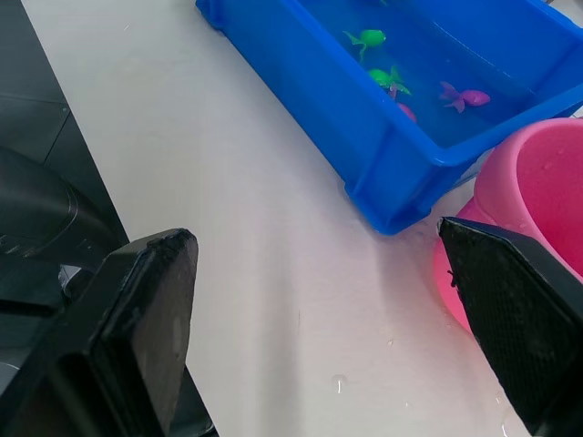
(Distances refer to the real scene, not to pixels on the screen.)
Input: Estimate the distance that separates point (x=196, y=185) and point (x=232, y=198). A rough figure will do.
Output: 28 mm
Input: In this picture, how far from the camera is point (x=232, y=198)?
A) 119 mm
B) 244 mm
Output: B
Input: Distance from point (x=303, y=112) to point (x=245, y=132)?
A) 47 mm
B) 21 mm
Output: A
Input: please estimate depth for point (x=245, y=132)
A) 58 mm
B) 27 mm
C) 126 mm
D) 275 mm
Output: D
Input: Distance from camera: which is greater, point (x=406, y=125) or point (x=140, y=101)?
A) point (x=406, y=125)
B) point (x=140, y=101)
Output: B
